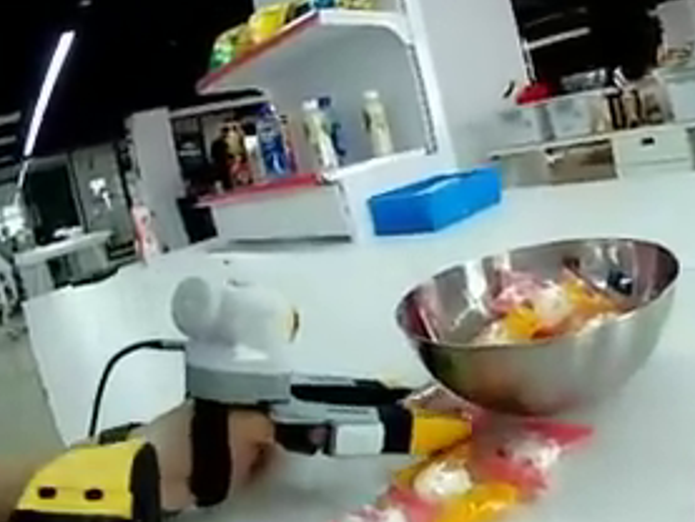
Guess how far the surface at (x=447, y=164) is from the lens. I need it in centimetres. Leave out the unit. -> 139
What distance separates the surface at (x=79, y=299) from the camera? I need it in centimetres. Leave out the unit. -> 135
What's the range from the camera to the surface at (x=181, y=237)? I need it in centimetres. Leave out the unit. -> 773
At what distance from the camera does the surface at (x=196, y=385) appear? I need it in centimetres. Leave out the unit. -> 30
